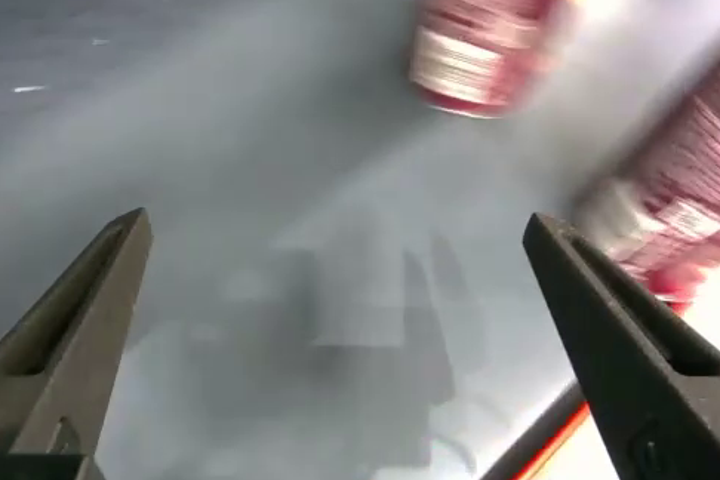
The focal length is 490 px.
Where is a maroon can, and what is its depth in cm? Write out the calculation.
Pixel: (485, 27)
Edges: (416, 34), (541, 49)
Apparent span = √((541 − 416)² + (49 − 34)²) = 126 px
Real span ≈ 6.2 cm
Distance from the camera = focal length × real span ÷ apparent span = 490 × 6.2 ÷ 126 = 24.1 cm
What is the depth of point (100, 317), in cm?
9.5
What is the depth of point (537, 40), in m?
0.226
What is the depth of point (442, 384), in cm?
20.3
